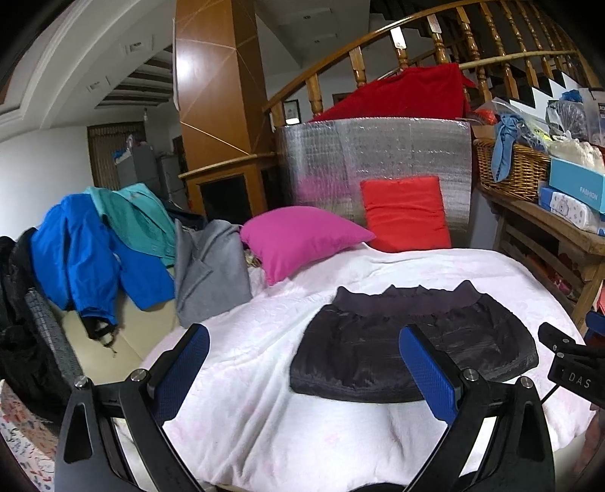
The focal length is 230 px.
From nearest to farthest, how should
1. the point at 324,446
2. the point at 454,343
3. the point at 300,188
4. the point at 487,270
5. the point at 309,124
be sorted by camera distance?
the point at 324,446 < the point at 454,343 < the point at 487,270 < the point at 309,124 < the point at 300,188

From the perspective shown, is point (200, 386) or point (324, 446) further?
point (200, 386)

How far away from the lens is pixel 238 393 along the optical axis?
0.422 meters

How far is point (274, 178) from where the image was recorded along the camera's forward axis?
1.183 m

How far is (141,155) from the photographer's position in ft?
10.958

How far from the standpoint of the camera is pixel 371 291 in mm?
701

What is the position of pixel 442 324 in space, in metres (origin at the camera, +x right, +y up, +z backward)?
(0.302, -0.142, -0.419)

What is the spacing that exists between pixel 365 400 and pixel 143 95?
5.271 m

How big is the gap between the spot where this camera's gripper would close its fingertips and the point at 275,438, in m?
0.348

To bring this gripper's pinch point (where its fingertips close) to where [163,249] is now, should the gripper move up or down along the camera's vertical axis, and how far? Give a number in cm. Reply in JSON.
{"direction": "up", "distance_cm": 6.7}

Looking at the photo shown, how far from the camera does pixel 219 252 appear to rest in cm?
82.1

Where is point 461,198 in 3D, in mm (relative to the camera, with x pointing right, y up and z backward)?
(849, 324, -994)

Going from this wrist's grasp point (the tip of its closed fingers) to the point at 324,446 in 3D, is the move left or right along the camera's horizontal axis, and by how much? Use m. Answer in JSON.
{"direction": "right", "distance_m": 0.038}

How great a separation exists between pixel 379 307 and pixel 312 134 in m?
0.911

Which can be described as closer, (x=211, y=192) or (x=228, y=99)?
(x=228, y=99)

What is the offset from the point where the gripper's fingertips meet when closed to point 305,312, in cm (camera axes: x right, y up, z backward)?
(0.9, -11.9, -52.2)

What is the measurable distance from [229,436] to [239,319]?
378mm

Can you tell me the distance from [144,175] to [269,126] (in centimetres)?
378.5

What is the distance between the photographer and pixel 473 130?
0.738 meters

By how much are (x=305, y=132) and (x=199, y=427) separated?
1.228 m

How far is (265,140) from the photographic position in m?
1.114

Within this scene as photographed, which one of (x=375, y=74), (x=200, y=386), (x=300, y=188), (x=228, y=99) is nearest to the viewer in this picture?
(x=200, y=386)

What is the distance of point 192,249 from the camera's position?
2.647 feet

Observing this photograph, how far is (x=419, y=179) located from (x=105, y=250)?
1.314m

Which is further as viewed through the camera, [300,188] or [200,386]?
[300,188]

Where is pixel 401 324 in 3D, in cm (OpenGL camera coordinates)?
(21.6, -14.3, -45.9)

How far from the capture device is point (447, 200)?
103.1cm
